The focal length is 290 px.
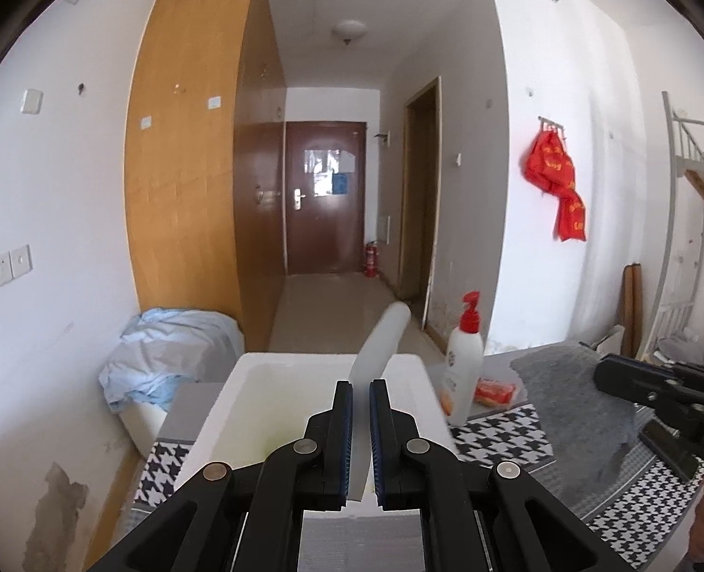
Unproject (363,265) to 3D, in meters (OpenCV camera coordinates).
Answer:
(0.158, -0.278, 3.979)

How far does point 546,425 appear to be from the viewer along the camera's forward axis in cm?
12.3

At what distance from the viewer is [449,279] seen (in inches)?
75.65

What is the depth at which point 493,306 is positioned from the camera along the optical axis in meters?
1.413

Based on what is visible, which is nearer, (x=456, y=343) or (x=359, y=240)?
(x=456, y=343)

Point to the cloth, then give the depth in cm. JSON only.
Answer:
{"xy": [577, 410], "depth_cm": 11.2}

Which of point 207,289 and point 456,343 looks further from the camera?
point 207,289

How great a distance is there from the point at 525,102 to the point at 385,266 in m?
2.587

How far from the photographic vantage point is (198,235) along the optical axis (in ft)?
3.932

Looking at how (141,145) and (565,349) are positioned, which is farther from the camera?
(141,145)

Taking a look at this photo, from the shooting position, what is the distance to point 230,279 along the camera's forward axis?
50.55 inches

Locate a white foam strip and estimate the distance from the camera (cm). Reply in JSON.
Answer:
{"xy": [379, 344], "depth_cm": 14.2}

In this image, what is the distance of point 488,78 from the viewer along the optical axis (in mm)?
1188

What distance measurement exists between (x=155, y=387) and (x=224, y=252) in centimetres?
66.5

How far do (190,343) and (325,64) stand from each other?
3.022 m

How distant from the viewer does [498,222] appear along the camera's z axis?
1336 mm

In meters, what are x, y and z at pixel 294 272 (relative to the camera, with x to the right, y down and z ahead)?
(-0.770, -0.189, 3.863)

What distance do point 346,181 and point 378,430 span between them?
3.809 m

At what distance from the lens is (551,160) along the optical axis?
108.9cm

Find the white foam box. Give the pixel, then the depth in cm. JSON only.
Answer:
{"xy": [424, 386], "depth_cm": 23.1}
